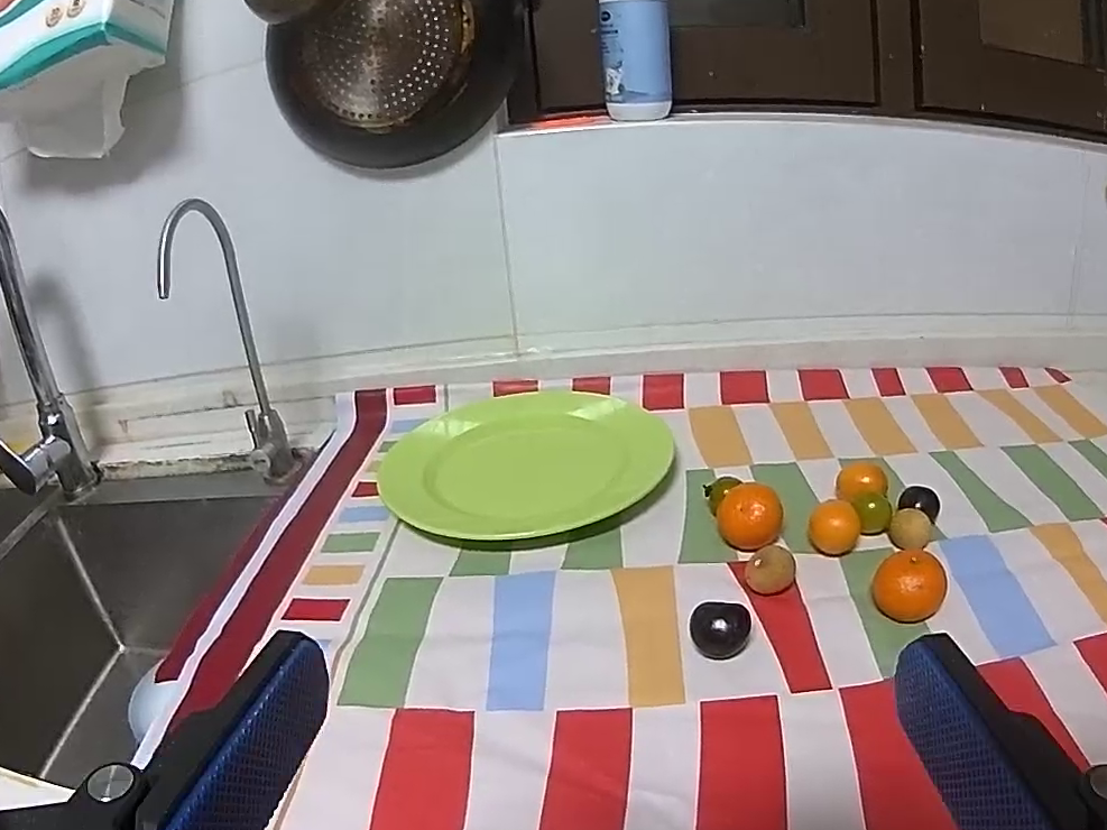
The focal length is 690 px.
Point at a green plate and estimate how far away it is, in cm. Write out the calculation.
Position in the image: (516, 467)
Edges: (379, 487), (674, 445)
Size in pixels = √((674 - 379)² + (487 - 445)²) = 298 px
True size ≈ 21.7 cm
Depth = focal length · true size / size in pixels = 690 · 21.7 / 298 = 50.2 cm
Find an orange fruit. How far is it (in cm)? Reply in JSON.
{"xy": [909, 589], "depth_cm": 33.2}
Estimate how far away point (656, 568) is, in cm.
40.4
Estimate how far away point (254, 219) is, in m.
0.564
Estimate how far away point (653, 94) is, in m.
0.541
